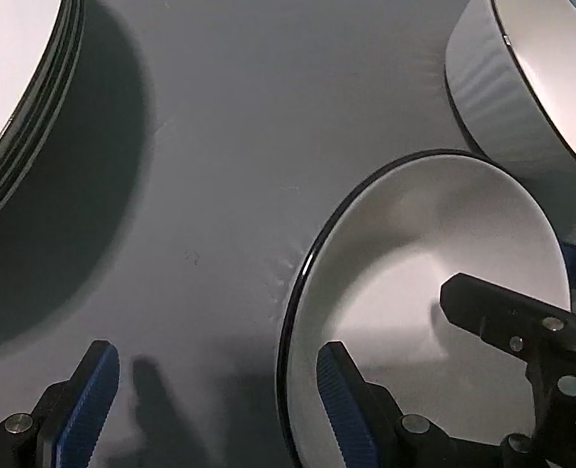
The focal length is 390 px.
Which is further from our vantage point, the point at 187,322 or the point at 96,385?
the point at 187,322

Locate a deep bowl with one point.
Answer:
[539,68]

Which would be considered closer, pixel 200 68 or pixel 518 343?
pixel 518 343

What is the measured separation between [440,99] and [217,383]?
15.2 centimetres

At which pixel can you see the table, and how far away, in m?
(237,75), 0.134 m

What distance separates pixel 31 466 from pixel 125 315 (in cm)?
6.6

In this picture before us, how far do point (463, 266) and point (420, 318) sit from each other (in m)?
0.026

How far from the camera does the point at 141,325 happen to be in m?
0.115

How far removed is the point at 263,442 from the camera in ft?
0.400

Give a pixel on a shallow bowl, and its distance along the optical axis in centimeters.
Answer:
(407, 263), 13.5 centimeters

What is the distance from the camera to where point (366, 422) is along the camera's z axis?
0.074m

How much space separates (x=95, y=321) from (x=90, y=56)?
0.323ft

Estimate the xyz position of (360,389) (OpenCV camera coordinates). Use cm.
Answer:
(1.8, 3.6, 8.5)

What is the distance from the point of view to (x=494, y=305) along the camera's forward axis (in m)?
0.094

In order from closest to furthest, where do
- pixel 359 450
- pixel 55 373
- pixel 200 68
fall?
pixel 359 450 < pixel 55 373 < pixel 200 68

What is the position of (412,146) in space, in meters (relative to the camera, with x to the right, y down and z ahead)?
(0.053, -0.036, 0.152)

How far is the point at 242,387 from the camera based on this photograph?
0.122m

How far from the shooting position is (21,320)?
0.339ft

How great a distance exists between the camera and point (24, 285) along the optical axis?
0.345ft

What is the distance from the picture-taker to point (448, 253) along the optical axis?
0.137 metres
